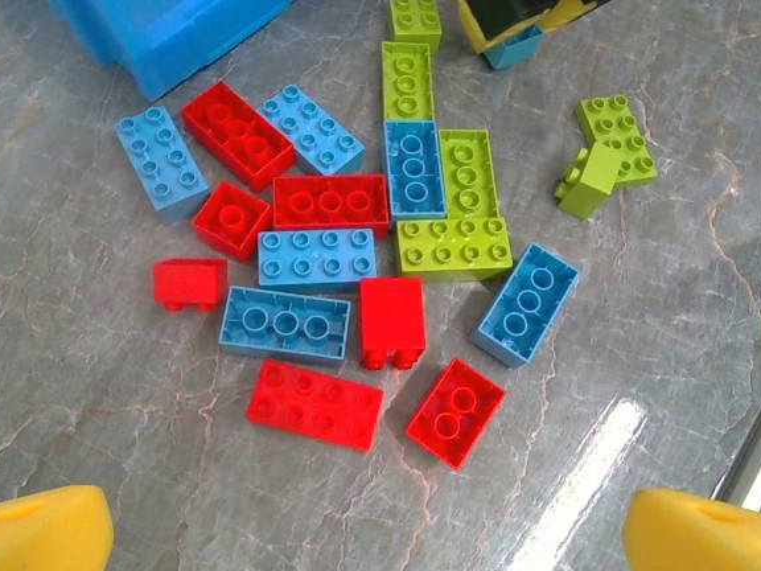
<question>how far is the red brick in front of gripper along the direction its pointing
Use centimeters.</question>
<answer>14.9 centimetres.</answer>
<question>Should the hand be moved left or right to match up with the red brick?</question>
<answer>Right.</answer>
